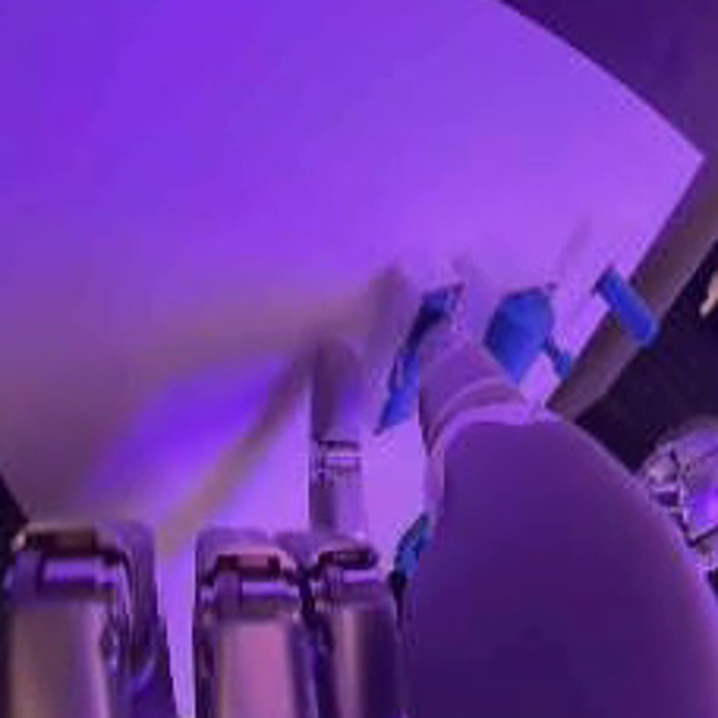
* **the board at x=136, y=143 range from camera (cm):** 7
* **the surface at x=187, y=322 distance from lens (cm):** 10
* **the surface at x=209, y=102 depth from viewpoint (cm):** 7
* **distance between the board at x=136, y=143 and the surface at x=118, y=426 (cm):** 6
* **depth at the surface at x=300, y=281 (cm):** 11
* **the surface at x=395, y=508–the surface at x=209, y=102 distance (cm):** 23
